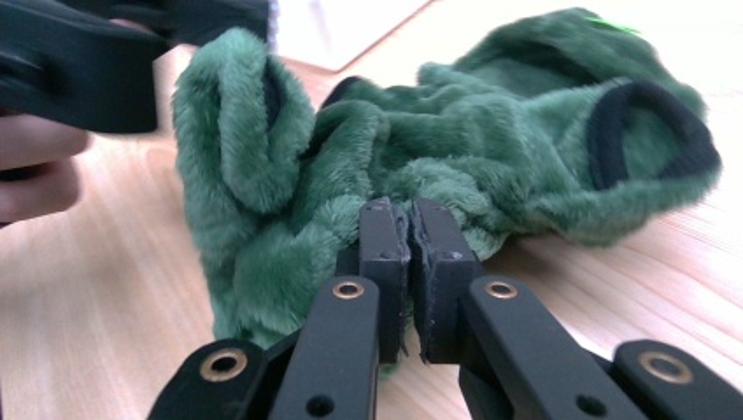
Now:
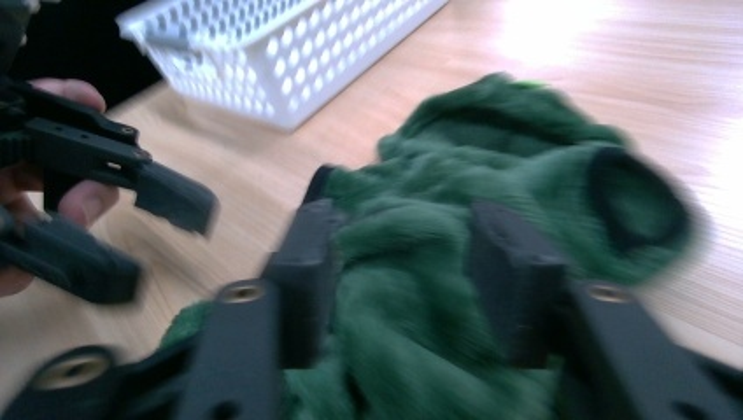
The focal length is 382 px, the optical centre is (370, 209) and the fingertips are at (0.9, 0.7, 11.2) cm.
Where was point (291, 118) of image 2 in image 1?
[338, 60]
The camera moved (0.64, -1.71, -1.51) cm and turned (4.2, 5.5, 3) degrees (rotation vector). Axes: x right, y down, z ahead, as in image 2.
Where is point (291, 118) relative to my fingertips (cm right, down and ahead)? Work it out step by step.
In image 1: (338, 60)
Lens distortion: small
Corrected for the turn = (338, 60) rotated by (-4.2, -5.5, -3) degrees = (295, 92)
Disparity in y = 92 − 118 = -26 px
Pixels from centre = 92 − 209 = -117 px
Depth = (focal length × move down − pixels from centre × move ahead) ÷ disparity = (382 × (-1.71) − (-117) × (-1.51)) ÷ (-26) = (-653.22 − 176.67) ÷ (-26) = -829.89 ÷ (-26) = 31.9 cm
Right of the camera = (x − centre x) × depth ÷ focal length = (291 − 370) × 31.9 ÷ 382 = -6.6 cm
Down from the camera = (y − centre y) × depth ÷ focal length = (118 − 209) × 31.9 ÷ 382 = -7.6 cm
From the fingertips = (right, down, depth) − fingertips = (-6.6, -7.6, 31.9) − (0.9, 0.7, 11.2) = (-7.5, -8.3, 20.7) cm
Between the fingers? no
